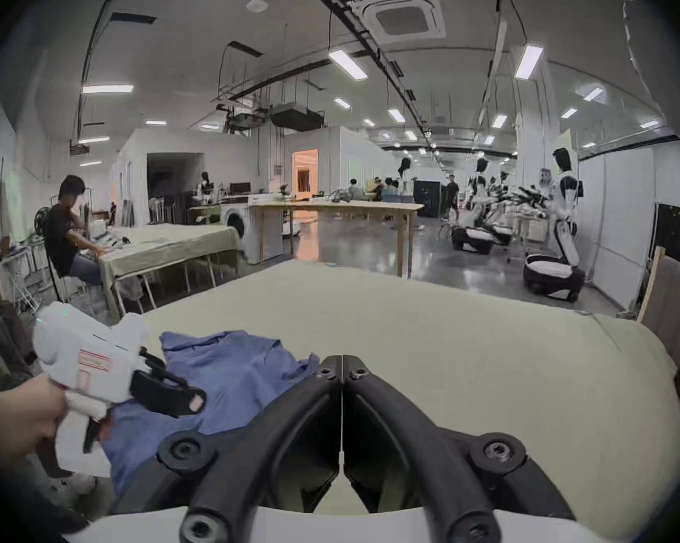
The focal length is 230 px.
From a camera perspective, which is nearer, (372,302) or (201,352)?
(201,352)

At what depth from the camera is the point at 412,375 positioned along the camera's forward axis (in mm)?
454

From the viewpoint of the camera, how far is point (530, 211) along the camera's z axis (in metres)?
2.56

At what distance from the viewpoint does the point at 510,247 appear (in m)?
3.64

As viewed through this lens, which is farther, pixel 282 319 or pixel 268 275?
pixel 268 275

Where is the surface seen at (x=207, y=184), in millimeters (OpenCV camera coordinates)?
(-3385, -2194, 4856)

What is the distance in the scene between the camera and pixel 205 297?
804 millimetres

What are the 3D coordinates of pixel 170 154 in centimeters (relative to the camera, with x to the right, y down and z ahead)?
(-507.3, -341.6, 489.3)

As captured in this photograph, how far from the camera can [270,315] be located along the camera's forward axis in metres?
0.70

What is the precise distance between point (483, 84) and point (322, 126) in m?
5.46

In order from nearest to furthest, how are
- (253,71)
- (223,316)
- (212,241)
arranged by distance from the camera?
(223,316), (212,241), (253,71)

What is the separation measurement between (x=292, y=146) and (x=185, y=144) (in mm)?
3672

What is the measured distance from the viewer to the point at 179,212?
5500mm

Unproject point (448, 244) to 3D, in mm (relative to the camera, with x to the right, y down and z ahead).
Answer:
(2016, -484, 3867)

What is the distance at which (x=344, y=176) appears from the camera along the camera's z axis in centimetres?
676.0

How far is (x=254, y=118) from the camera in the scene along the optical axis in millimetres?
5945

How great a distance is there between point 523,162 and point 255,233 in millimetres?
5765

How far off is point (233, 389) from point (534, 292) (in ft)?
8.36

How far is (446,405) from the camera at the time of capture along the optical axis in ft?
1.19

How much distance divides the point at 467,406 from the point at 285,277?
88.3 cm

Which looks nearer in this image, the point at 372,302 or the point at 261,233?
the point at 372,302

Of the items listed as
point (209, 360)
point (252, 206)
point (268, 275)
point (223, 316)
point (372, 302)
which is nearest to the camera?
point (209, 360)

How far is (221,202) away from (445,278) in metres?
2.86
